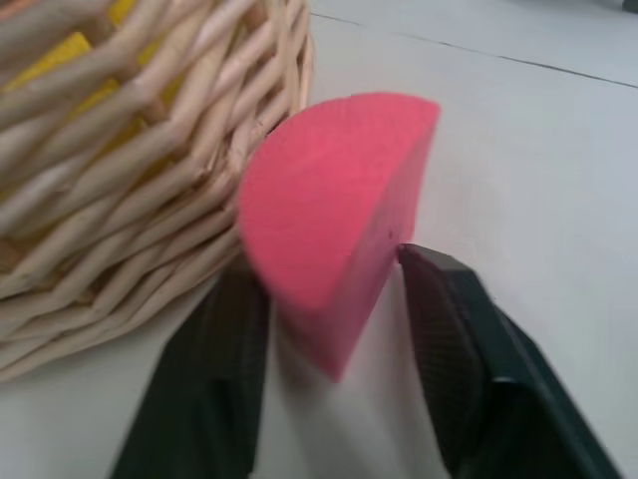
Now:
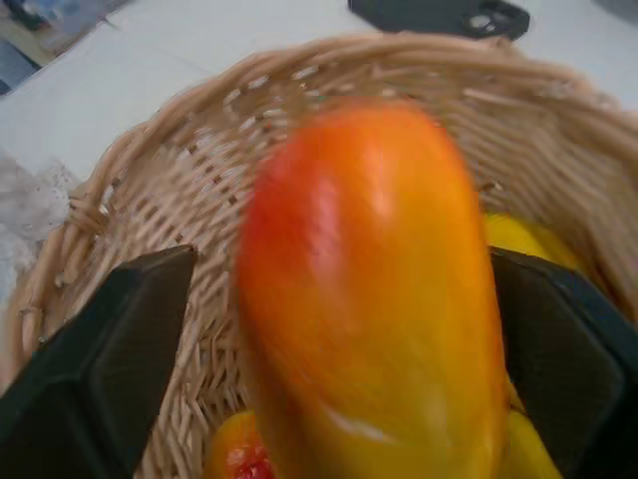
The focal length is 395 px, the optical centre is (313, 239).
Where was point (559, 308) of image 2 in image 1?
on the gripper
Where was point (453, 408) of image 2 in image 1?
out of view
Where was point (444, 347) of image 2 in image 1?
out of view
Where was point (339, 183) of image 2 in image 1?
out of view
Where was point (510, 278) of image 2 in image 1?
on the gripper
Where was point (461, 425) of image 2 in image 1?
out of view
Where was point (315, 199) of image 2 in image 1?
out of view
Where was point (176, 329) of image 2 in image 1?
on the gripper
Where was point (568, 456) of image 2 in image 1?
on the gripper
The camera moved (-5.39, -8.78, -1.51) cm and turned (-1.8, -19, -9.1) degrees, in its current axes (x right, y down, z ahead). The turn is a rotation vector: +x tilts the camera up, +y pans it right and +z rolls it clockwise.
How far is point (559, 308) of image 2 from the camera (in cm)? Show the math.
Same point in image 1: it moves with the camera, so can't triangulate
Depth ≈ 6.8 cm
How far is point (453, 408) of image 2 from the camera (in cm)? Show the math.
Same point in image 1: out of view, so can't triangulate
Depth ≈ 6.6 cm
